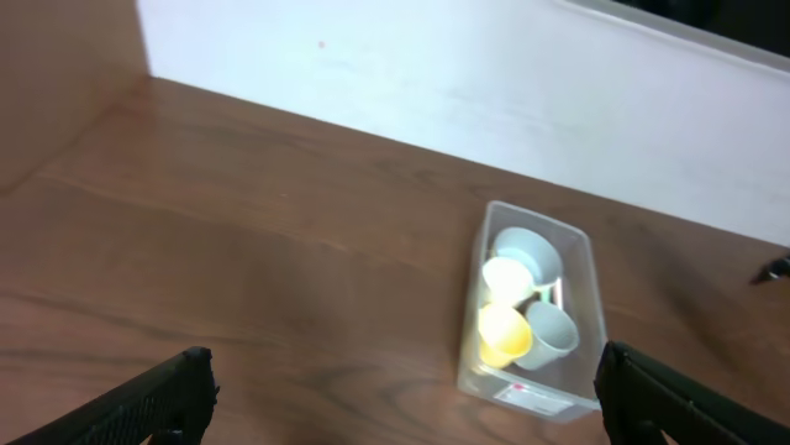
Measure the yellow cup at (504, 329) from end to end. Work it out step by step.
Actual size ~ 8.2 cm
Endpoints: (504, 304), (504, 366)
Size in pixels = 366 - 304 = 62 px
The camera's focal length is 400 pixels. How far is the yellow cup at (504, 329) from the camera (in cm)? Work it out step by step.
Distance = focal length * actual size / size in pixels = 400 * 8.2 / 62 = 52.9 cm
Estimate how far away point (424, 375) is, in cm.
55.3
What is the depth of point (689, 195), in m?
0.926
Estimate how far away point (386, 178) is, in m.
0.832
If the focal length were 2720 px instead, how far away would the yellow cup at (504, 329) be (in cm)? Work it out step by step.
Distance = focal length * actual size / size in pixels = 2720 * 8.2 / 62 = 359.7 cm
